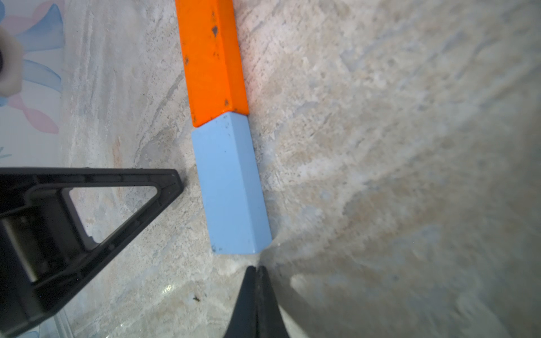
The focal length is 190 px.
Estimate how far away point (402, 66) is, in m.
0.063
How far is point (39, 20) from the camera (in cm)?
27.5
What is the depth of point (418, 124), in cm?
6.2
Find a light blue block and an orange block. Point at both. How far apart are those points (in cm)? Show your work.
Light blue block: pixel (234, 202), depth ≈ 8.7 cm
Orange block: pixel (209, 42), depth ≈ 9.0 cm
Gap across the image ≈ 7.1 cm
Depth gap = 9.0 − 8.7 = 0.3 cm
Straight-line distance = √(gap across the image² + depth gap²) = √(7.1² + 0.3²) = 7.1 cm
